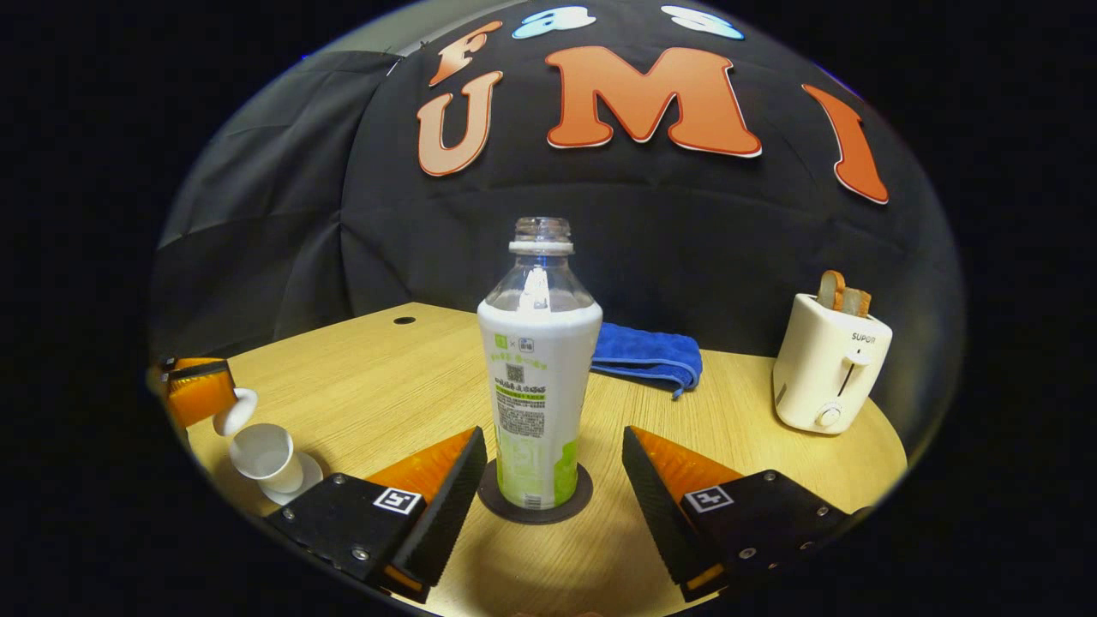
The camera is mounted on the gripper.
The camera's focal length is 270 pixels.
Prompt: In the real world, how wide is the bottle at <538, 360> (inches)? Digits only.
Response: 1.8

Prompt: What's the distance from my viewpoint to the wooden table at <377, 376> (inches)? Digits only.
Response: 12.6

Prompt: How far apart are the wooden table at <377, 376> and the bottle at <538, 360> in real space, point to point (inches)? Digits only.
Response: 13.0

